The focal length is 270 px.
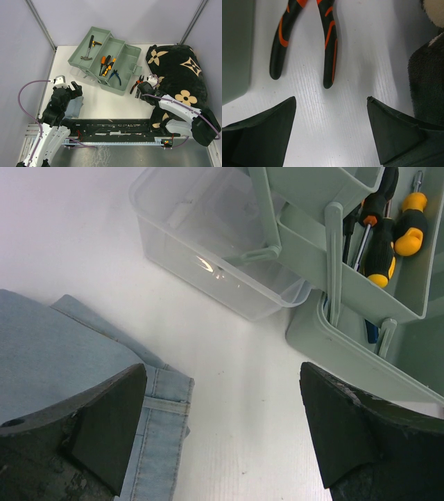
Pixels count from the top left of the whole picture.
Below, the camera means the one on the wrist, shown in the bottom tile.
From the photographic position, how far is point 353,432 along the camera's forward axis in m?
0.087

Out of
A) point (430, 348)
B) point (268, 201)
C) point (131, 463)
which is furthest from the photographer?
point (430, 348)

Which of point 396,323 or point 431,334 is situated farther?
point 431,334

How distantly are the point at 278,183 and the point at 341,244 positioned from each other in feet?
0.225

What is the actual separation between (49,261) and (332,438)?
36.5 centimetres

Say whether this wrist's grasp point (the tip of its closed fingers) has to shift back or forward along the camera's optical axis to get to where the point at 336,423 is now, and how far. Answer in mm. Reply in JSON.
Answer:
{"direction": "back", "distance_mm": 49}

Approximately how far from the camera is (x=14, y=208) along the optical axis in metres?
0.336

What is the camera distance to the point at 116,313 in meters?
0.334

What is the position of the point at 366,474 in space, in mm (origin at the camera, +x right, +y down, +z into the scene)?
(42, 42, 80)

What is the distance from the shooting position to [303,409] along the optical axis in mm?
370

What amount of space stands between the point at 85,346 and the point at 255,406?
0.704 feet

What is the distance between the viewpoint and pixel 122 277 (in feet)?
1.144

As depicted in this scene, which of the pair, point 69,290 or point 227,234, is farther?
point 227,234

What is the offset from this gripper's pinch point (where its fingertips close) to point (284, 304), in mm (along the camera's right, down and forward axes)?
(65, -50, 138)

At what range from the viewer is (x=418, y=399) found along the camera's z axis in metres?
0.329

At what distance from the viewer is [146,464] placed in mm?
265

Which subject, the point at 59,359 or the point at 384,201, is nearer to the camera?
the point at 59,359

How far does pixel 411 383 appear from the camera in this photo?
0.299 m

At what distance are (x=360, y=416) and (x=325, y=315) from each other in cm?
22.9

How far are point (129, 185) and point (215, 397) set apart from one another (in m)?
0.326

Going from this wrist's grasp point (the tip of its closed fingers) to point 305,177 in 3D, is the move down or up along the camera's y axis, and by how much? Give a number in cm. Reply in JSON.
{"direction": "up", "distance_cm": 12.8}

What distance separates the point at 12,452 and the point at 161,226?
0.257 m

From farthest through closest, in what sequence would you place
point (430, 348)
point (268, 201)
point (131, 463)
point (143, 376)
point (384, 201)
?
point (430, 348) > point (384, 201) > point (131, 463) > point (268, 201) > point (143, 376)

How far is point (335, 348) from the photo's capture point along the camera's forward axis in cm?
32.1

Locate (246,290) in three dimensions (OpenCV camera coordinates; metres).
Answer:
(0.023, -0.048, 0.306)

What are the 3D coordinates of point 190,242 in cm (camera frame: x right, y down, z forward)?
(-3.7, -9.4, 27.9)

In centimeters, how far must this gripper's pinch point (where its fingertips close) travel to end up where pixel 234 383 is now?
20.9
